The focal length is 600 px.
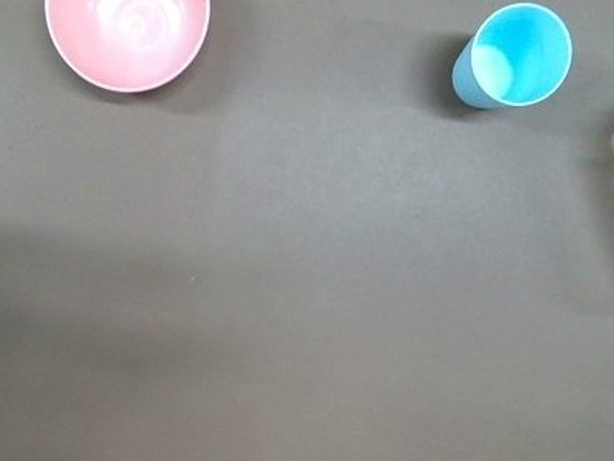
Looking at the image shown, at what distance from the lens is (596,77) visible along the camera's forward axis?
22.36 inches

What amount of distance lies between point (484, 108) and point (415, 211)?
0.359 feet

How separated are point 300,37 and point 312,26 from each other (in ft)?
0.047

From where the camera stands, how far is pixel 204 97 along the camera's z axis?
543mm

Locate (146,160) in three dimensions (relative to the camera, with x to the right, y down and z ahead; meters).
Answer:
(-0.148, -0.064, 0.542)

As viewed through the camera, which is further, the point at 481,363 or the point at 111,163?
the point at 481,363

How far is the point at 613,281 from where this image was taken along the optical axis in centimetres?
57.9

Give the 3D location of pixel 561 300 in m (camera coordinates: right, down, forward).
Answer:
(0.238, 0.067, 0.577)

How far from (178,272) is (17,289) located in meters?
0.155

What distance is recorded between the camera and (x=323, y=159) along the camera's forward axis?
55.3cm

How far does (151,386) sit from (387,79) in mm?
361

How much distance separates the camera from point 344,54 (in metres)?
0.550

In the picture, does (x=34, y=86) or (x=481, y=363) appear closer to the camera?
(x=34, y=86)

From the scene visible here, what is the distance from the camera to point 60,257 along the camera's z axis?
21.29 inches

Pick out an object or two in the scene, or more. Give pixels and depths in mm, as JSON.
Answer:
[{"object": "pink bowl", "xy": [129, 6], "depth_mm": 525}]

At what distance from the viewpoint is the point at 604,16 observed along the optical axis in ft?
1.855

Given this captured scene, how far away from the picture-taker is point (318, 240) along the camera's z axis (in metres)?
0.557
